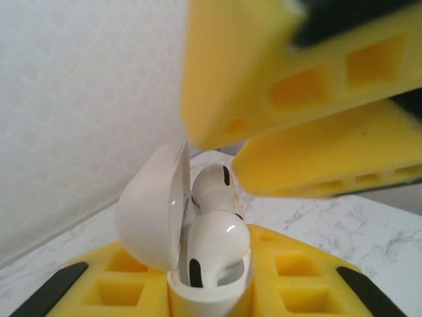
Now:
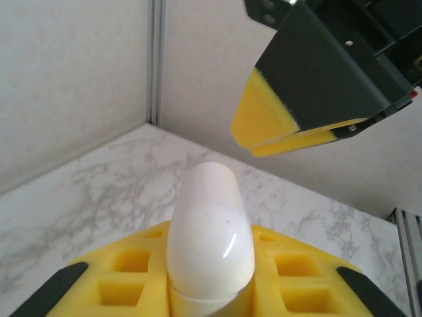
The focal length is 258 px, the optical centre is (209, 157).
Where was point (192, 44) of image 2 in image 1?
hidden
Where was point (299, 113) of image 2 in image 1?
moved
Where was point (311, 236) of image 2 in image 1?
[405, 261]
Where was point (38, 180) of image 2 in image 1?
[116, 204]
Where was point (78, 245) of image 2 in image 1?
hidden
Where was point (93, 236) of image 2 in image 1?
hidden
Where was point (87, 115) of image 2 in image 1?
[155, 143]
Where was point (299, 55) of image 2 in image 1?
moved
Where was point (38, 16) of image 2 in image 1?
[116, 62]
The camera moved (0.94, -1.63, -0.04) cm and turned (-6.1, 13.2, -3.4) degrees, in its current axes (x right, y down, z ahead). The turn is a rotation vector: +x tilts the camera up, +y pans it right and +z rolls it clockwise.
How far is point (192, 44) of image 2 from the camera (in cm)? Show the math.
Same point in image 1: hidden, so can't triangulate
Depth by eye ≈ 69.3 cm
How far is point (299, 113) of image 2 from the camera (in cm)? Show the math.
Same point in image 1: it moved, so can't triangulate
Depth by eye ≈ 10.9 cm
